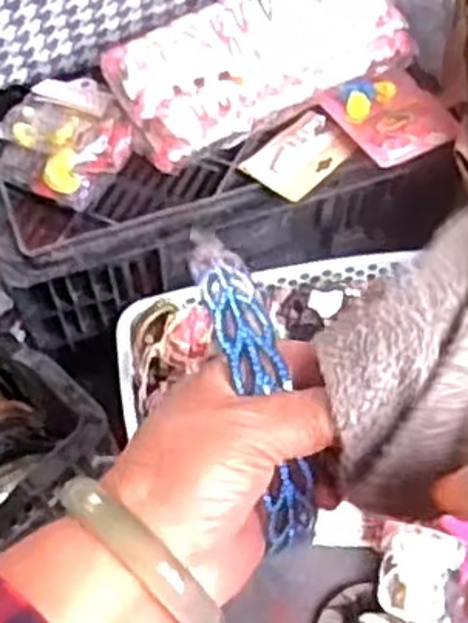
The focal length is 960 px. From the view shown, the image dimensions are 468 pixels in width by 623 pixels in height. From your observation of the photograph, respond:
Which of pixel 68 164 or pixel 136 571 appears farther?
pixel 68 164

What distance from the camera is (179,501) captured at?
0.323 meters

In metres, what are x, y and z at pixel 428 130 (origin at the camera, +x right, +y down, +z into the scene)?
(0.155, -0.144, 0.767)

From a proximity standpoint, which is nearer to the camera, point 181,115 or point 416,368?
point 416,368

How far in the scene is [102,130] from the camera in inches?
29.91

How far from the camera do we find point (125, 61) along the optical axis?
740 millimetres

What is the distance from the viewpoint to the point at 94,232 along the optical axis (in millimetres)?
749

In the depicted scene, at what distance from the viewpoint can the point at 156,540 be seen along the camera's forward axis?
0.326 metres

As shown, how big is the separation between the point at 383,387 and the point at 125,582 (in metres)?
0.112

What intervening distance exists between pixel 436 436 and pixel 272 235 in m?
0.505

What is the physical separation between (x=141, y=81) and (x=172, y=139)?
5.2cm

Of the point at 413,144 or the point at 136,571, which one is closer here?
the point at 136,571

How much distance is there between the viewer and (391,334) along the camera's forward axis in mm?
343

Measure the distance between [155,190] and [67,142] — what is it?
0.084 metres

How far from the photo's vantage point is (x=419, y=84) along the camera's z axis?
0.814 m

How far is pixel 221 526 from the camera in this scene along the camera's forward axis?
0.330 metres

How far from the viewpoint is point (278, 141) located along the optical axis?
31.26 inches

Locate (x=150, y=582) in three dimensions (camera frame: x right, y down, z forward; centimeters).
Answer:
(-2.8, 9.1, 32.0)

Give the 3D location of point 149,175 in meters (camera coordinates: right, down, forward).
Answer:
(-0.068, -0.109, 0.779)

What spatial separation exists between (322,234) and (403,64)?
0.155 m

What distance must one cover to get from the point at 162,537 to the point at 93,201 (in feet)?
1.574
